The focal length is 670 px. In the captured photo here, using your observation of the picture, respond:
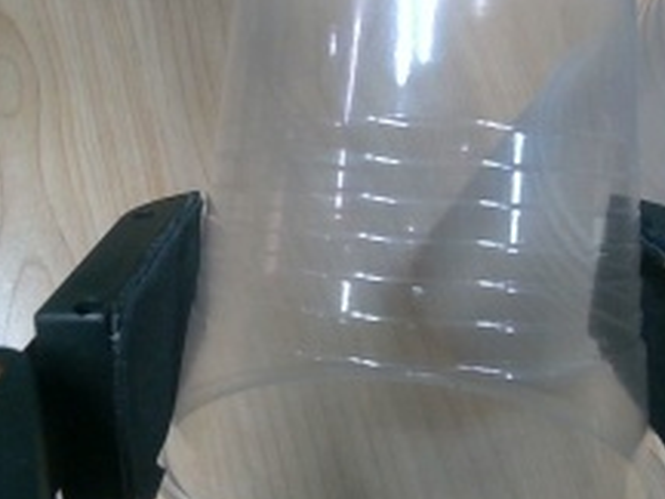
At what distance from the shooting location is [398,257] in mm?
86

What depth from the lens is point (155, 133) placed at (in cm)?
23.1

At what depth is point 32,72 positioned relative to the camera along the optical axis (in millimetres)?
232

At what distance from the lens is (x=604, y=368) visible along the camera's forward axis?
85 mm

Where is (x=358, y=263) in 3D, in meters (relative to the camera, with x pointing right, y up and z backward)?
(0.003, -0.002, -0.086)

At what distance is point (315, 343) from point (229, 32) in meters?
0.196

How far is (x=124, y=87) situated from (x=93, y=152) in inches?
1.10

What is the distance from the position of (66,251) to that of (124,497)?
0.506 ft

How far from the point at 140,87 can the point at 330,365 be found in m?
0.181

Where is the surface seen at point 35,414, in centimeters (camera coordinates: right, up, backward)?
(-2.7, -1.5, -6.2)

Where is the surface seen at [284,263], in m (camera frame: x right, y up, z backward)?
(-0.006, -0.002, -0.087)

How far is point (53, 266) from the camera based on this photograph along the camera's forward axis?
208 mm

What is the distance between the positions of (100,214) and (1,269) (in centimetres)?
3.3

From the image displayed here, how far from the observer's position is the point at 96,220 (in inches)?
8.50

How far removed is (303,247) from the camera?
0.284ft

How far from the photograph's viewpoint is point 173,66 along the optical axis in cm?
24.3

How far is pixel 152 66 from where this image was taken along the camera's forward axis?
0.241 meters
